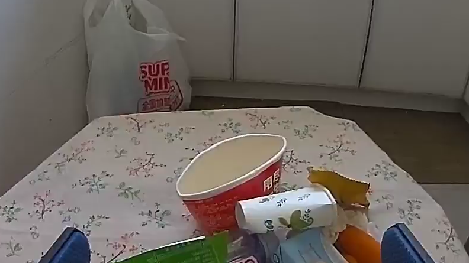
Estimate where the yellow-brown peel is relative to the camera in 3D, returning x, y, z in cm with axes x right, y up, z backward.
(10.4, -5.6, -34.8)
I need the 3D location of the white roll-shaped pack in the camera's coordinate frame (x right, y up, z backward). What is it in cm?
(4.6, -7.6, -31.5)
